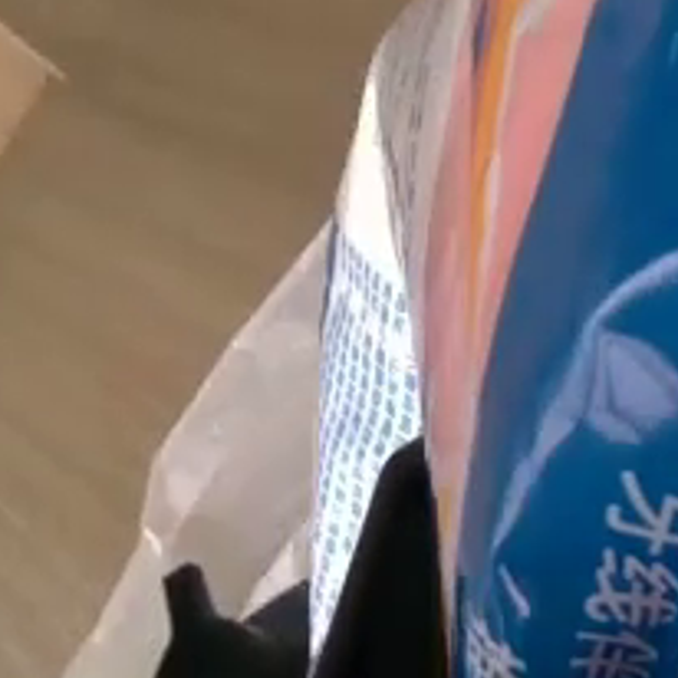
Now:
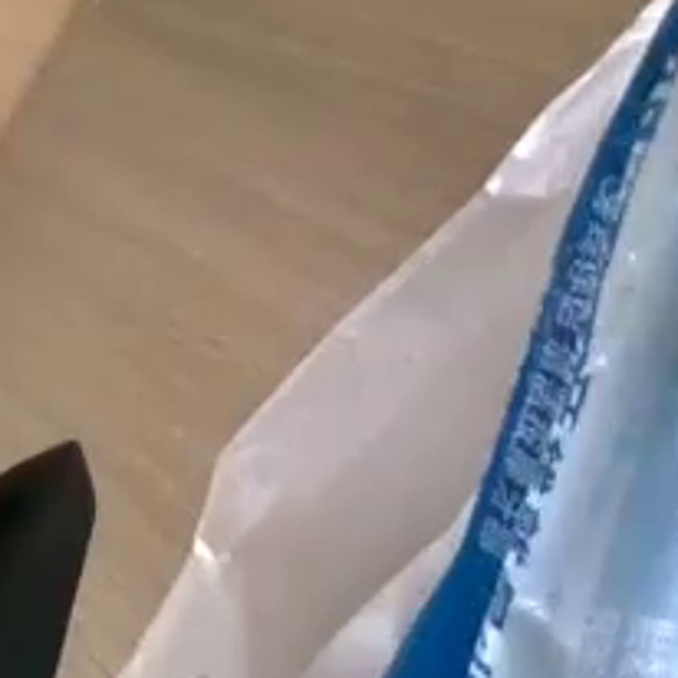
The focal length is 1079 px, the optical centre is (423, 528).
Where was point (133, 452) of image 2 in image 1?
[104, 457]
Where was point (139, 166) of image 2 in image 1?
[106, 218]
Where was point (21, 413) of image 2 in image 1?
[1, 429]
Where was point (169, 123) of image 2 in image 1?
[132, 183]
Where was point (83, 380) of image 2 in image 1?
[58, 399]
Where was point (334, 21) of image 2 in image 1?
[273, 101]
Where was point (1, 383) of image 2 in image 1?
out of view
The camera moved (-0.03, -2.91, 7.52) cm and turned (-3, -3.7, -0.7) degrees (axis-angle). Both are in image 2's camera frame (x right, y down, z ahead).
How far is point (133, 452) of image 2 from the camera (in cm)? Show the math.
Match in image 1: (104, 457)
Lens distortion: small
With the camera's turn undone = (104, 457) rotated by (3, 3.7, 0.7) degrees = (178, 398)
Shift in y = 398 - 452 = -54 px
Pixels from centre = 398 - 528 = -130 px
Depth = (focal length * move down - pixels from centre * move ahead) / shift = (1079 * (-2.91) - (-130) * 7.52) / (-54) = (-3139.89 - (-977.6)) / (-54) = -2162.29 / (-54) = 40.0 cm
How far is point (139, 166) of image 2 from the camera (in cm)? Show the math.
Match in image 1: (106, 218)
Lens distortion: small
With the camera's turn undone = (106, 218) rotated by (3, 3.7, 0.7) degrees = (180, 158)
Shift in x = 180 - 139 = 41 px
Pixels from centre = 180 - 423 = -243 px
Depth = (focal length * move right - pixels from centre * move ahead) / shift = (1079 * (-0.03) - (-243) * 7.52) / 41 = (-32.37 - (-1827.36)) / 41 = 1794.99 / 41 = 43.8 cm
